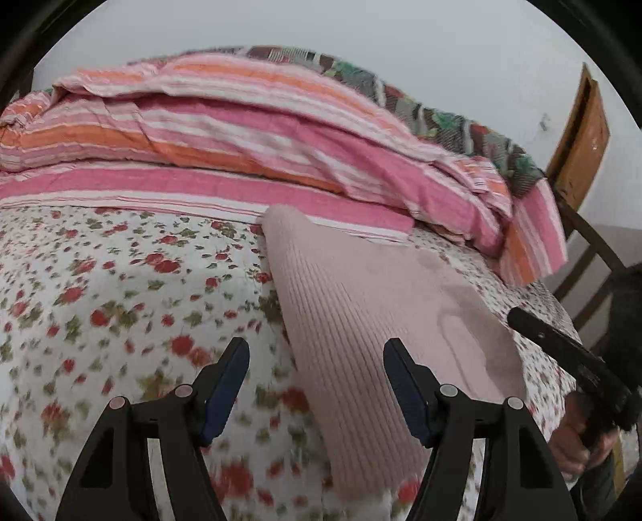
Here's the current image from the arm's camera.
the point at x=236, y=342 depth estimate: 104 mm.
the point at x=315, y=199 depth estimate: 376 mm.
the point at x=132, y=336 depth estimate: 141 mm.
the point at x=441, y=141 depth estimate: 479 mm.
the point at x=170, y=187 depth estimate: 285 mm.
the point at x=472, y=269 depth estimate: 443 mm.
